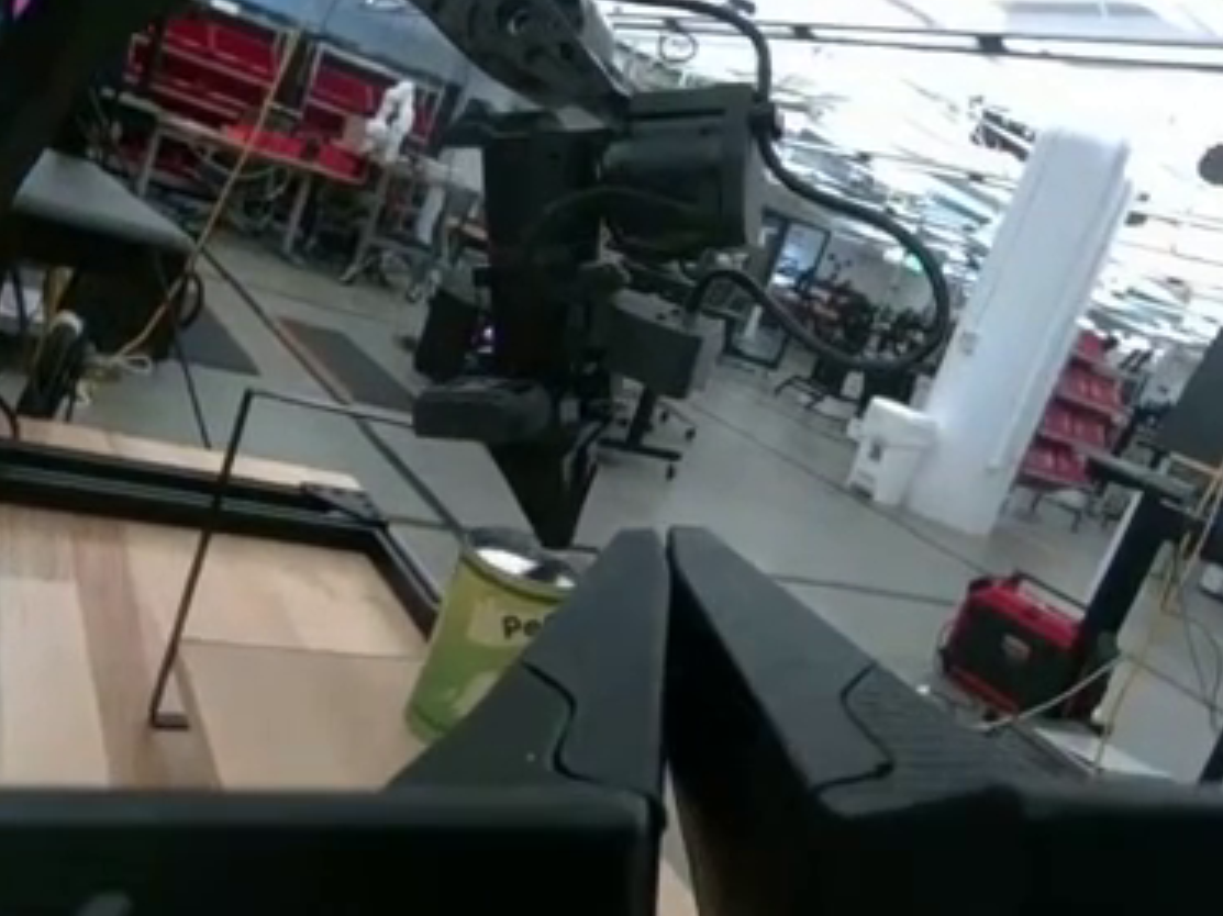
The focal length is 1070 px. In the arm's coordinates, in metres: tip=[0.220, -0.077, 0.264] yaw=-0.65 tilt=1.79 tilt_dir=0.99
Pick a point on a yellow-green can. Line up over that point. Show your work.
Yellow-green can: at (512, 584)
Where the gripper would land: below the image
Offset right in the image ≈ 0.007 m
Offset up in the image ≈ 0.381 m
Image right, in the arm's axes = (cos(yaw), sin(yaw)) = (cos(-0.65), sin(-0.65)) = (0.796, -0.605)
Image up, in the arm's axes = (-sin(yaw), cos(yaw)) = (0.605, 0.796)
Move = offset right × image right + offset up × image up = 0.007 × (0.796, -0.605) + 0.381 × (0.605, 0.796) = (0.236, 0.299) m
New position = tip + move = (0.220, -0.077) + (0.236, 0.299) = (0.456, 0.222) m
Distance to move = √(0.236² + 0.299²) = 0.381 m
Already lined up (within 0.02 m)? 0.381 ≥ 0.02, so no
